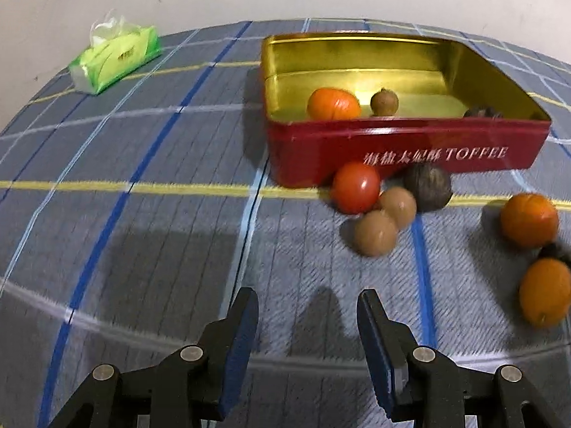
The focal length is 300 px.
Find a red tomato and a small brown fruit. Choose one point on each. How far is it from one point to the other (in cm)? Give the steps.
Red tomato: at (357, 183), depth ≈ 17.1 cm
Small brown fruit: at (373, 233), depth ≈ 15.6 cm
Gap across the image ≈ 2.9 cm
Depth gap = 17.1 − 15.6 = 1.5 cm
Total distance = √(gap across the image² + depth gap²) = √(2.9² + 1.5²) = 3.3 cm
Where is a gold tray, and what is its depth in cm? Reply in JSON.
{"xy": [439, 78], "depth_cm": 31.3}
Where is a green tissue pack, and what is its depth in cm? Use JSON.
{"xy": [122, 47], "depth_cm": 32.6}
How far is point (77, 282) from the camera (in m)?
0.156
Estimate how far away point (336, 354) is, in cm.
13.5
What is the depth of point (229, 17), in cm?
57.4
